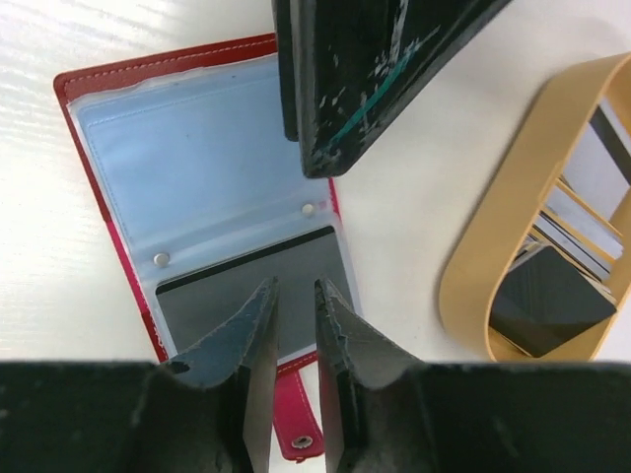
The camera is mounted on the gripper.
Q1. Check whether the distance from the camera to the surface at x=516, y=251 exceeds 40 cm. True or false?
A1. False.

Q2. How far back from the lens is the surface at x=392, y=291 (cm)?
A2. Approximately 24.0 cm.

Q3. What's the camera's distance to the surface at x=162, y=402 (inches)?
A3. The camera is 1.5 in from the surface at x=162, y=402.

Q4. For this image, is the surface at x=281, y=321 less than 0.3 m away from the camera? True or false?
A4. True.

